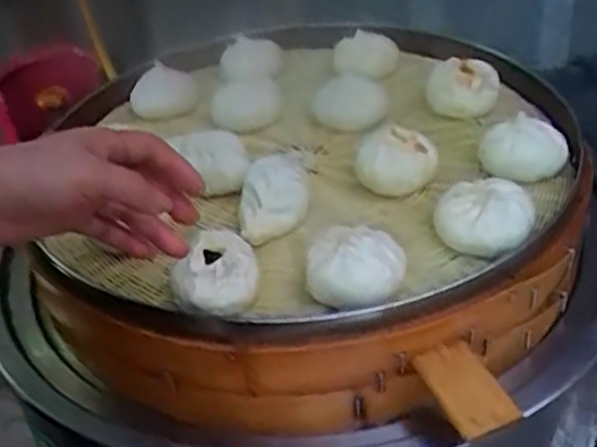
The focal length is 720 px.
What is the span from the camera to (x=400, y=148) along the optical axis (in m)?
0.61

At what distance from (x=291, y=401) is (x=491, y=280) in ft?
0.52

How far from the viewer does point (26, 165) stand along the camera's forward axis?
411 millimetres

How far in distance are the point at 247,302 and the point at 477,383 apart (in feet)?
0.52

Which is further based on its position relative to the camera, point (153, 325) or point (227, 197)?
point (227, 197)

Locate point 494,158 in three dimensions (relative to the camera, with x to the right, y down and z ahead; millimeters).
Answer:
(189, -62, 699)

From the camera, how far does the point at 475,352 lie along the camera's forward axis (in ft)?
1.64

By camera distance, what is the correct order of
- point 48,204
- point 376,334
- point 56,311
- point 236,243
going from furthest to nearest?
point 56,311 → point 236,243 → point 376,334 → point 48,204

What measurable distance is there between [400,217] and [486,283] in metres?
0.11

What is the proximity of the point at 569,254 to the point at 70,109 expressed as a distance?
2.830 feet

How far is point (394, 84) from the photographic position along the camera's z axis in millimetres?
764

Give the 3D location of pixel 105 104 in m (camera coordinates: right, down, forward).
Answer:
(-0.284, -0.175, 1.058)

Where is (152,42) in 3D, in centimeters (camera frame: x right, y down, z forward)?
(-19.4, -24.0, 95.2)

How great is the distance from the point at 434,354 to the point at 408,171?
182mm

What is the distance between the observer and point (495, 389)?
0.47 metres

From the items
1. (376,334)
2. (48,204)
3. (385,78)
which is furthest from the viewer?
(385,78)

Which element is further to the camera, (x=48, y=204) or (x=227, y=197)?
(x=227, y=197)

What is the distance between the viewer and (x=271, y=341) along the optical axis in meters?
0.47

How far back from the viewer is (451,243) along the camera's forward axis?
0.54m

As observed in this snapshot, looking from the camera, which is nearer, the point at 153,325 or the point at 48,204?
the point at 48,204

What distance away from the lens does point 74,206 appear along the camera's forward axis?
0.41 m

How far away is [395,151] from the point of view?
0.61 m

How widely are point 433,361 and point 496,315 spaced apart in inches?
2.08
